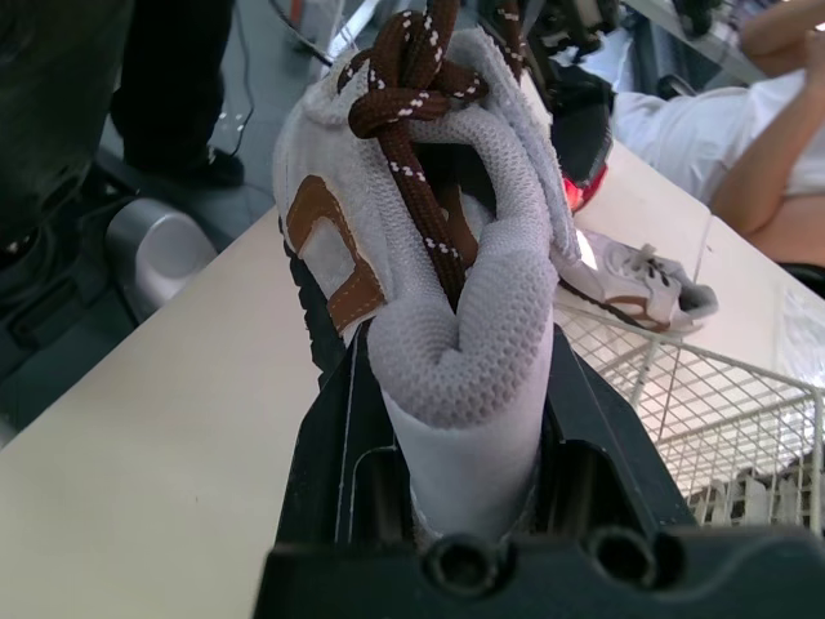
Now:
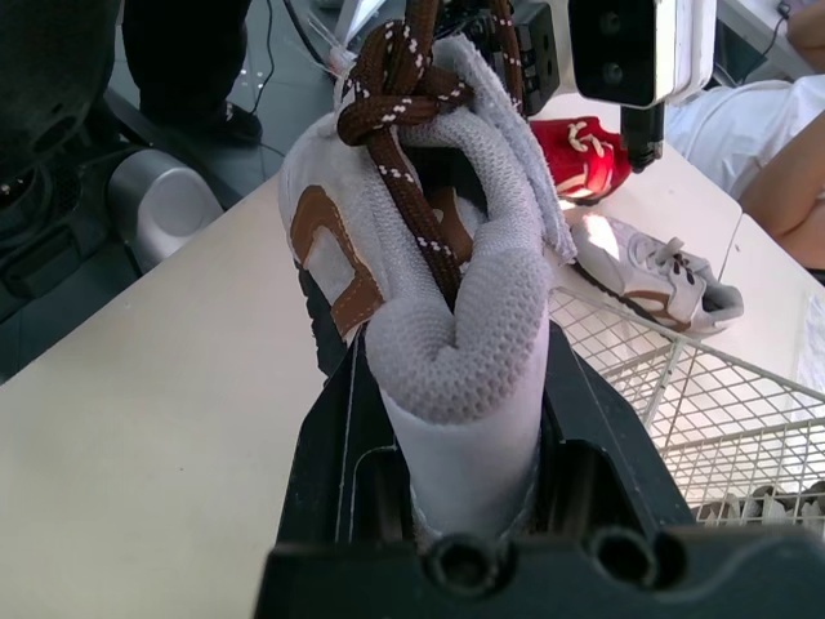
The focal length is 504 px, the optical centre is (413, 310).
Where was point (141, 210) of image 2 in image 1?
[138, 257]
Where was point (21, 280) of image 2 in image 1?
[29, 332]
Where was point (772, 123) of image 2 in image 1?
[733, 127]
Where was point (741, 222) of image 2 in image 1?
[711, 224]
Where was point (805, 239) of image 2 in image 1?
[774, 235]
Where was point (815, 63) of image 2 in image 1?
[767, 69]
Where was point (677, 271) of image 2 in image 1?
[652, 275]
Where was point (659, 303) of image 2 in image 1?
[638, 307]
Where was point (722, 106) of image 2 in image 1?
[684, 114]
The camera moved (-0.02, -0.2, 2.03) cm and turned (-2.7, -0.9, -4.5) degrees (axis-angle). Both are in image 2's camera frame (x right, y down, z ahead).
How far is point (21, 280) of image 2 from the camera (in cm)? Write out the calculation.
Same point in image 1: (29, 332)
Lens distortion: small
Corrected for the turn = (29, 332) rotated by (2.7, 0.9, 4.5) degrees = (42, 279)
Disparity in x = 42 - 21 = 21 px
Pixels from centre = 42 - 413 = -371 px
Depth = (focal length · move right - pixels from centre · move ahead) / disparity = (504 · (-0.02) - (-371) · 2.03) / 21 = (-10.08 - (-753.13)) / 21 = 743.05 / 21 = 35.4 cm
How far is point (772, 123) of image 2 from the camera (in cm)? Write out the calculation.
Same point in image 1: (733, 127)
Lens distortion: small
Corrected for the turn = (733, 127) rotated by (2.7, 0.9, 4.5) degrees = (765, 125)
Disparity in x = 765 - 772 = -7 px, too small to triangulate
Depth ≈ 86.5 cm
